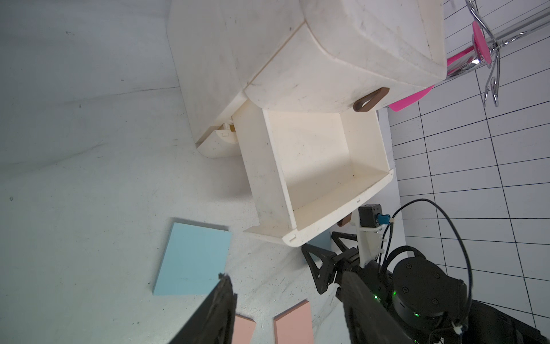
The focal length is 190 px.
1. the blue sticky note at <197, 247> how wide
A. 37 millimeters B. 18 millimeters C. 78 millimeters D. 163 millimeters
C. 78 millimeters
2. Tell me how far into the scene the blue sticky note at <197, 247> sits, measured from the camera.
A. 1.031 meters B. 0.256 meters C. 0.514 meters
B. 0.256 meters
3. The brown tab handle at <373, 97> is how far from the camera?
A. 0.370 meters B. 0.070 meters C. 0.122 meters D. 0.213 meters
D. 0.213 meters
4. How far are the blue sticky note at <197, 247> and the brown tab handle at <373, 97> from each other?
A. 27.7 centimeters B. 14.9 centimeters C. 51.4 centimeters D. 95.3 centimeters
A. 27.7 centimeters
